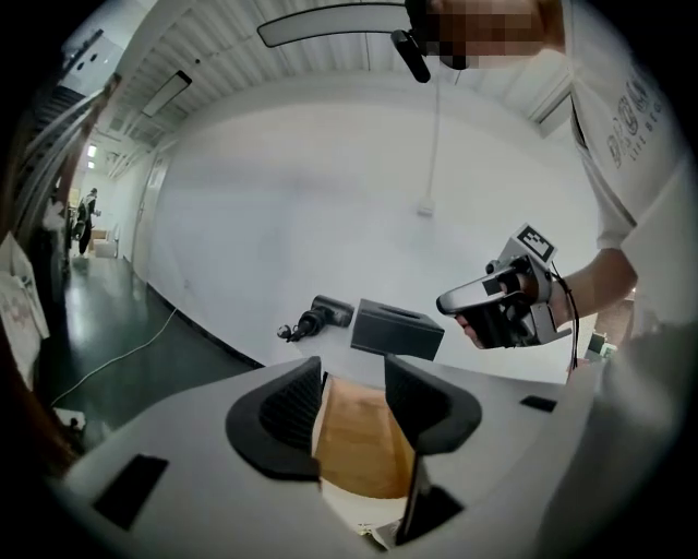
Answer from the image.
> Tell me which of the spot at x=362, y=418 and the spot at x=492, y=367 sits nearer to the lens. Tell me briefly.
The spot at x=362, y=418.
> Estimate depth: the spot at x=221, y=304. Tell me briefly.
Depth: 107.5 centimetres.
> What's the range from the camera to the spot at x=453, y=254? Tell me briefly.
78.9 centimetres from the camera.
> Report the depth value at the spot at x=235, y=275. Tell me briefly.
That's 103.6 centimetres.
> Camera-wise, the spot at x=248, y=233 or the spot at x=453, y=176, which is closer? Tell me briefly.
The spot at x=453, y=176 is the nearer one.
